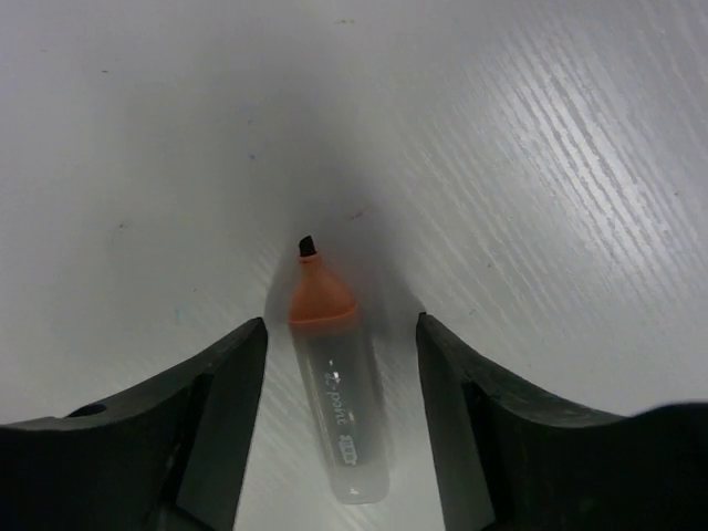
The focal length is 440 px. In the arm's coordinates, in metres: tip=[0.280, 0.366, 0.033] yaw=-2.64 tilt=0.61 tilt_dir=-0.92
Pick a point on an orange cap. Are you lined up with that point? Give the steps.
Orange cap: at (323, 301)
Spot straight below the gripper: (340, 325)
Gap right in the picture ≈ -0.004 m
Gap up in the picture ≈ 0.011 m
Picture right, in the arm's axes = (cos(yaw), sin(yaw)) = (cos(-2.64), sin(-2.64)) = (-0.877, -0.481)
Picture up, in the arm's axes = (-sin(yaw), cos(yaw)) = (0.481, -0.877)
Move = gap right * picture right + gap up * picture up = -0.004 * (-0.877, -0.481) + 0.011 * (0.481, -0.877) = (0.009, -0.008) m
New position = tip + move = (0.280, 0.366) + (0.009, -0.008) = (0.289, 0.358) m
Length of the move = sqrt(0.009^2 + (-0.008)^2) = 0.012 m
Lined up (within 0.02 m)? 0.012 < 0.02, so yes
